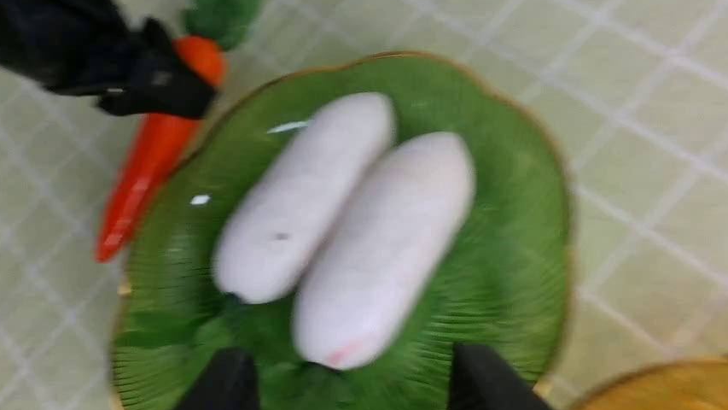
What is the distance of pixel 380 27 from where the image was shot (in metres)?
0.49

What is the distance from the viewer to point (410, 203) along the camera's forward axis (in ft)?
1.18

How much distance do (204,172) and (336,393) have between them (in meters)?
0.15

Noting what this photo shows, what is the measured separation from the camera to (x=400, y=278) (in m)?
0.35

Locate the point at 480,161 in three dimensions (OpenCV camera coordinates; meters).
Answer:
(0.059, -0.022, 0.395)

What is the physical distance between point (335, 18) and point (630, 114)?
0.20m

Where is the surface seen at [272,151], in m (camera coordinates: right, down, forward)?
(-0.054, -0.032, 0.456)

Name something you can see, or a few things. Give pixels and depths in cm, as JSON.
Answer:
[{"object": "radishes", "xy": [385, 248], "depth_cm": 35.2}]

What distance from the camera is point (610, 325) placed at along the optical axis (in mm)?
370

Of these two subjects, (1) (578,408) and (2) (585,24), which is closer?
(1) (578,408)

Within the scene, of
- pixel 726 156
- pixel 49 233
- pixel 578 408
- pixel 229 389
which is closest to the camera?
pixel 229 389

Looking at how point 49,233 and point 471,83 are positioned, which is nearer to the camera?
point 471,83

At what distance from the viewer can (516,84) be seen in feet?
1.42

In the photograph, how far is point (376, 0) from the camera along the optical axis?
1.622 feet

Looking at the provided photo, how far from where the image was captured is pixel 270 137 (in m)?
0.45

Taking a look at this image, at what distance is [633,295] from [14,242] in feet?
1.36

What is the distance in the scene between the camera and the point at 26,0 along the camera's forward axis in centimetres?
34.7

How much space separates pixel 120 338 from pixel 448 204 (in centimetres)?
19.3
